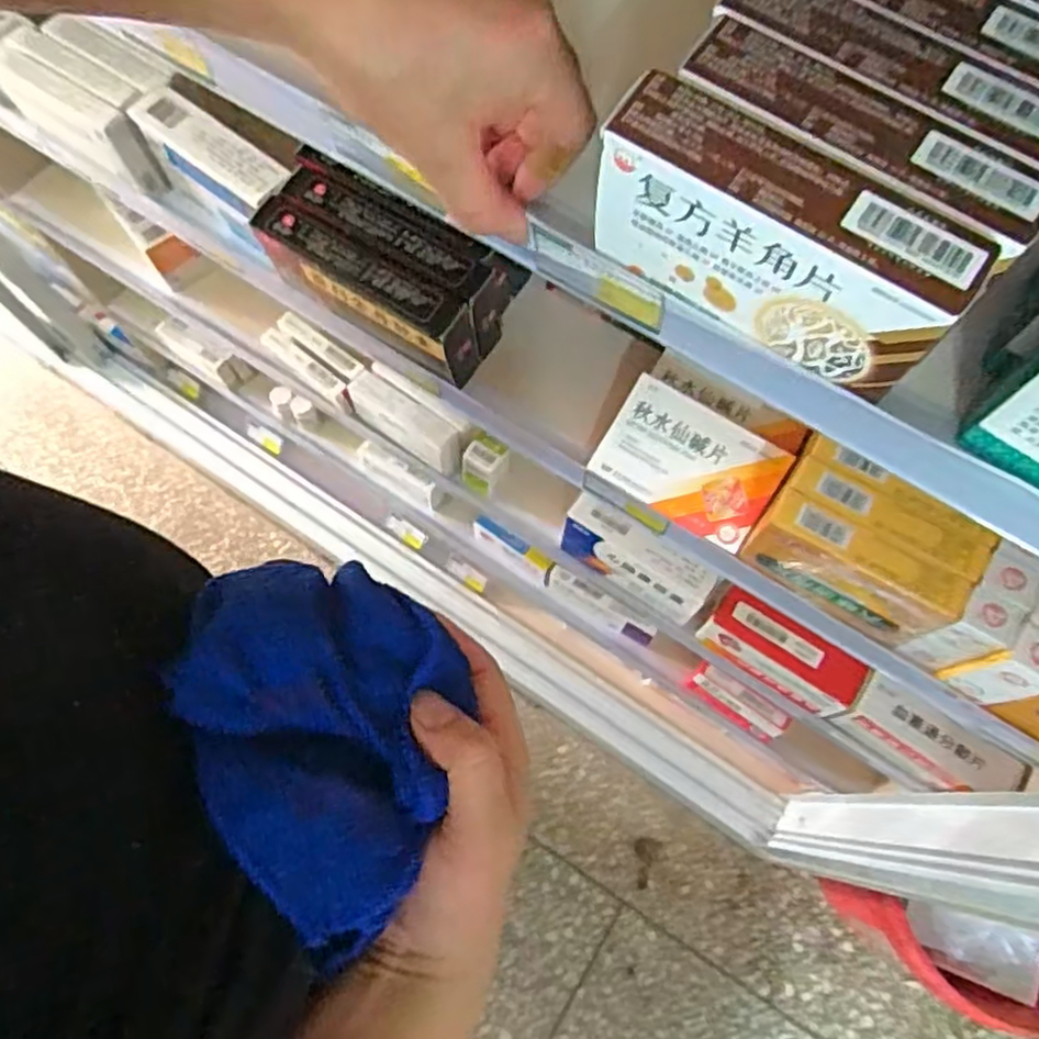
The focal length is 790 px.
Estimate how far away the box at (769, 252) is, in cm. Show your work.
Edge pixels: (601, 135), (956, 319)
Physical span ≈ 15.2 cm
Span in pixels = √((956 − 601)² + (319 − 135)²) = 400 px
Depth = focal length × physical span / span in pixels = 790 × 15.2 / 400 = 30.0 cm
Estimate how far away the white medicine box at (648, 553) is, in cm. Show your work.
Edge pixels: (567, 515), (706, 604)
Physical span ≈ 15.0 cm
Span in pixels = √((706 − 567)² + (604 − 515)²) = 165 px
Depth = focal length × physical span / span in pixels = 790 × 15.0 / 165 = 71.8 cm
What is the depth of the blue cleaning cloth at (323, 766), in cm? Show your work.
Edge pixels: (323, 572), (323, 973)
Physical span ≈ 14.9 cm
Span in pixels = 973 − 572 = 401 px
Depth = focal length × physical span / span in pixels = 790 × 14.9 / 401 = 29.4 cm
